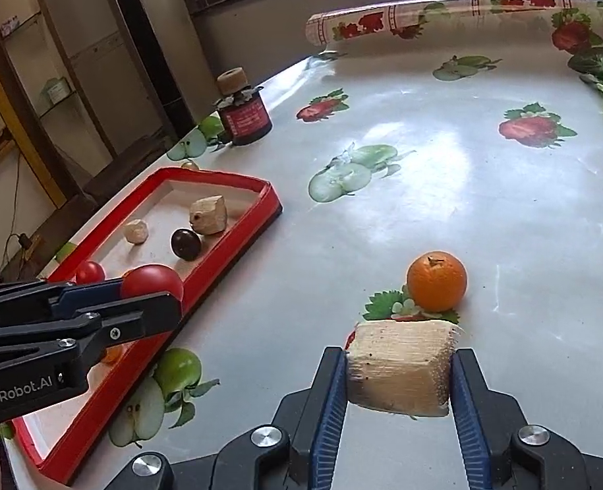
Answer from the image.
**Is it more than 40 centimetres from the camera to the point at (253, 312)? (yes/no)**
no

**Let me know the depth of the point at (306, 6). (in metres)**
~1.540 metres

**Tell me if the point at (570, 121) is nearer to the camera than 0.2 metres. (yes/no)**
no

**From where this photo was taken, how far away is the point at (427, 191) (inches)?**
~12.2 inches

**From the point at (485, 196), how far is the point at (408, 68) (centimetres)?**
~32.5 centimetres

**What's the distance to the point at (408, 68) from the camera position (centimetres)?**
~52.4 centimetres

